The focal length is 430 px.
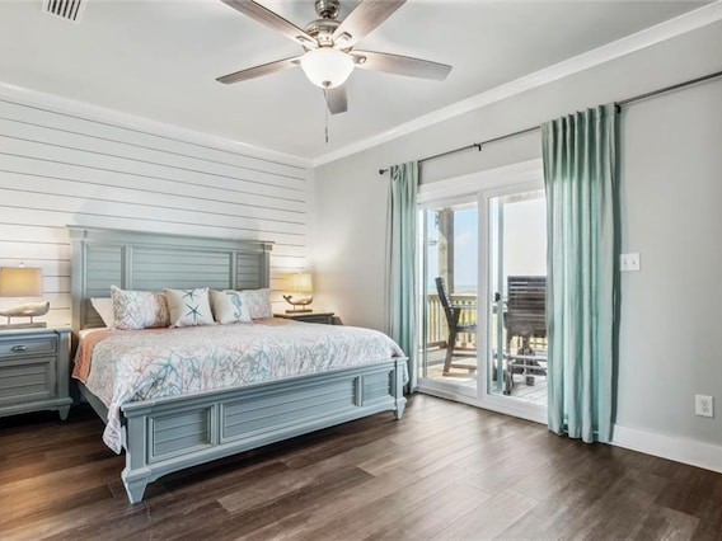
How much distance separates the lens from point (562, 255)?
127 inches

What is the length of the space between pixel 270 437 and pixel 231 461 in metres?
0.27

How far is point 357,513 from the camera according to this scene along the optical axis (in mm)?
2089

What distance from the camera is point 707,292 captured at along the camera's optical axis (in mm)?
2669

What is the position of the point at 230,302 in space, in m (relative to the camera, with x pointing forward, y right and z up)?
(4.09, -1.27, -0.32)

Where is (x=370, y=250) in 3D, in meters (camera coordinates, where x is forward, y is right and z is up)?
(4.94, 0.11, 0.23)

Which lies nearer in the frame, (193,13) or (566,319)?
(193,13)

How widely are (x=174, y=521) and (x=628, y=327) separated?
299 cm

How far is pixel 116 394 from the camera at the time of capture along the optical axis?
2.22 m

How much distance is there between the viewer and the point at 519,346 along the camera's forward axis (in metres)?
3.75

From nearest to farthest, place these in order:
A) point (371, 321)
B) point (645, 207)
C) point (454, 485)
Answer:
point (454, 485) < point (645, 207) < point (371, 321)

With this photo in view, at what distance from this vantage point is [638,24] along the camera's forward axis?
2809 millimetres

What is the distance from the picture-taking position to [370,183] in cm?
496

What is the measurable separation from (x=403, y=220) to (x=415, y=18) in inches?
82.0

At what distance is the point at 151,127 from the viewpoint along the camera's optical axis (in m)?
4.31

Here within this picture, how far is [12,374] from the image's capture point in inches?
124

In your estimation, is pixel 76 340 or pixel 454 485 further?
pixel 76 340

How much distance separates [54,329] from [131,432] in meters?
1.70

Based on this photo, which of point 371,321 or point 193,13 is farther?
point 371,321

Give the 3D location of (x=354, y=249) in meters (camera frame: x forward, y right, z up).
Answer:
(5.15, -0.09, 0.25)

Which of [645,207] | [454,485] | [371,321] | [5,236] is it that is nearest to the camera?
[454,485]

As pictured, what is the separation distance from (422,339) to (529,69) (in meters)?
2.62

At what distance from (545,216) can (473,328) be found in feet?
3.97
